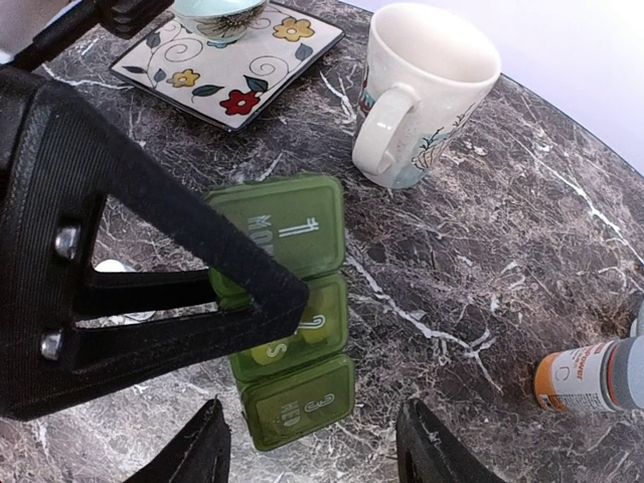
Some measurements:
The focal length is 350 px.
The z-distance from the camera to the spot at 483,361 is 249 mm.
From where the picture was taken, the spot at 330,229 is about 98 mm away.
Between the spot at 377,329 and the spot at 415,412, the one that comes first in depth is the spot at 415,412.
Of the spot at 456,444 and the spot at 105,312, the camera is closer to the spot at 456,444.
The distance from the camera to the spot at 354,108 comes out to 336 mm.
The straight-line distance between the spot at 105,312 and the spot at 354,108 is 310 mm.
